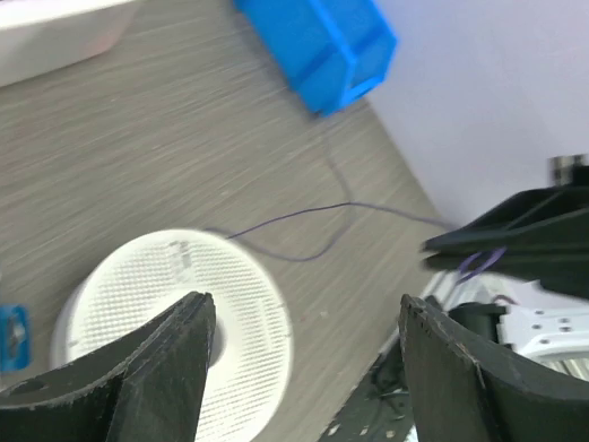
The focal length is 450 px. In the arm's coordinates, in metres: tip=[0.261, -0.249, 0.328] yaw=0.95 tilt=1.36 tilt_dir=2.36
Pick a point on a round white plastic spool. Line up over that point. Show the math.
Round white plastic spool: at (162, 266)
Where the gripper would land: (87, 390)
Gap right in the picture ≈ 0.027 m
Gap up in the picture ≈ 0.098 m
Picture right, in the arm's axes = (cos(yaw), sin(yaw)) = (cos(0.95), sin(0.95)) = (0.582, 0.813)
Picture up, in the arm's axes = (-sin(yaw), cos(yaw)) = (-0.813, 0.582)
Move = gap right × picture right + gap up × picture up = 0.027 × (0.582, 0.813) + 0.098 × (-0.813, 0.582) = (-0.064, 0.079) m
Goal = tip + move = (0.261, -0.249) + (-0.064, 0.079) = (0.197, -0.170) m
Distance to move = √((-0.064)² + 0.079²) = 0.102 m
Lined up to begin with (within 0.02 m)? 0.102 ≥ 0.02, so no
